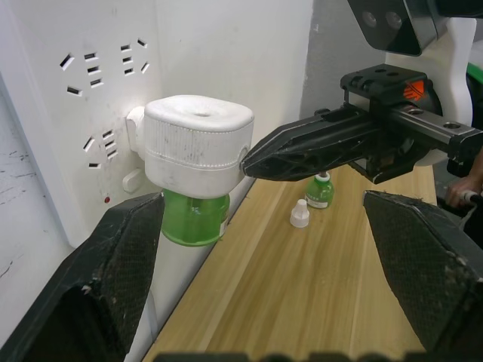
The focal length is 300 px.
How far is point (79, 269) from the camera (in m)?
0.061
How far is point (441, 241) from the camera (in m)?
0.066
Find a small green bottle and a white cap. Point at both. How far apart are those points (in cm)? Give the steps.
Small green bottle: pixel (321, 189), depth ≈ 46.7 cm
White cap: pixel (300, 213), depth ≈ 43.7 cm
Offset across the image ≈ 5.1 cm
Depth offset = 46.7 − 43.7 = 3.0 cm
Straight-line distance = √(offset across the image² + depth offset²) = √(5.1² + 3.0²) = 5.9 cm
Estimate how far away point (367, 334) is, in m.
0.318
